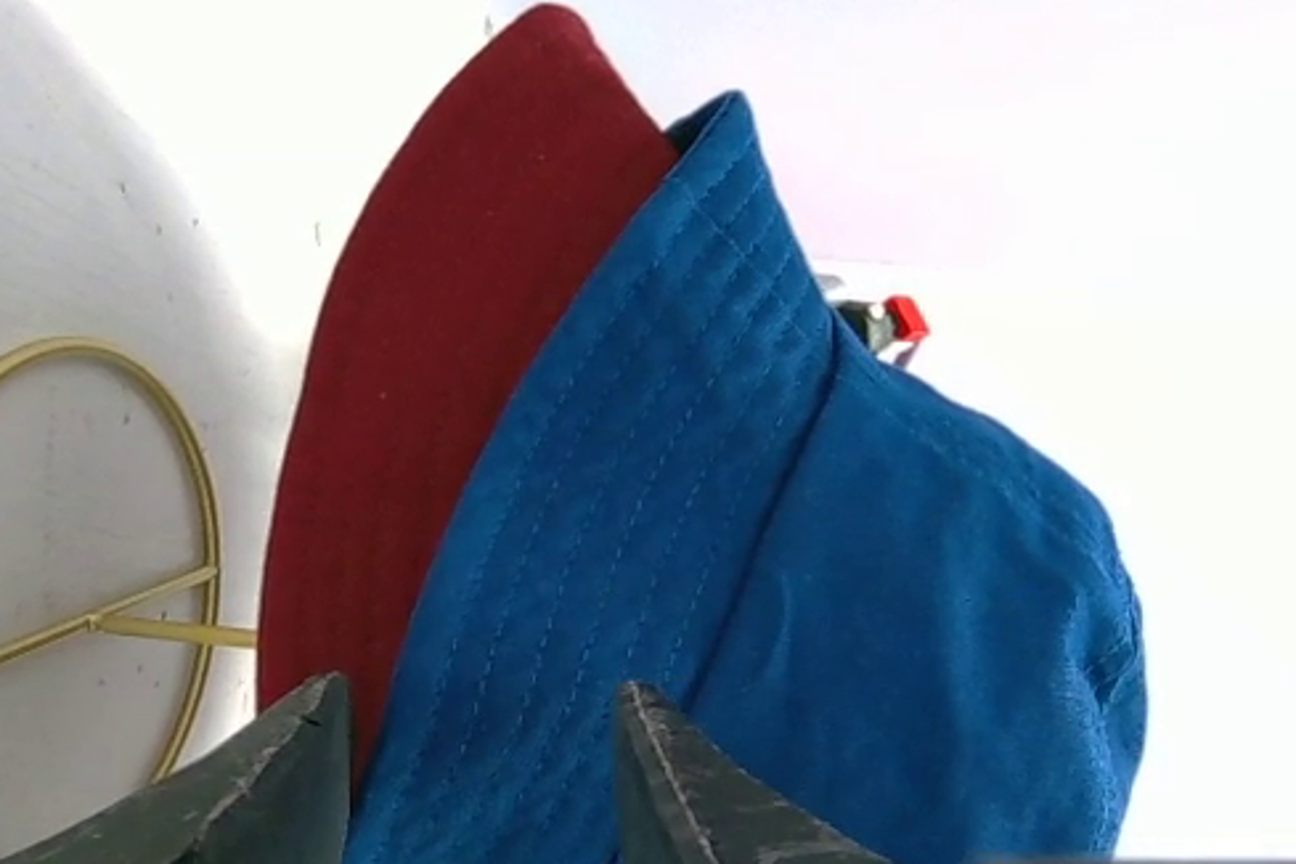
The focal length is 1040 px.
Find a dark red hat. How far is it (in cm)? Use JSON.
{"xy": [534, 157], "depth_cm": 18.7}
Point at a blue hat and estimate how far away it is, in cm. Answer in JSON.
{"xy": [724, 510], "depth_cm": 18.5}
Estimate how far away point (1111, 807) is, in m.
0.208
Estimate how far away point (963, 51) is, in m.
0.618
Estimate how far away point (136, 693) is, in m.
0.309
